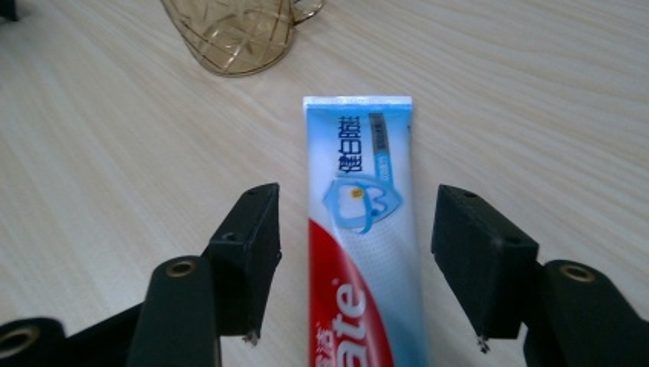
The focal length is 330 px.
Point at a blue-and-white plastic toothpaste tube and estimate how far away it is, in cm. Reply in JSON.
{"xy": [366, 317], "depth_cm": 11.0}
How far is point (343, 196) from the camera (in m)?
0.137
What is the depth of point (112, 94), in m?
0.220
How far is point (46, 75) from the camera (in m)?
0.238
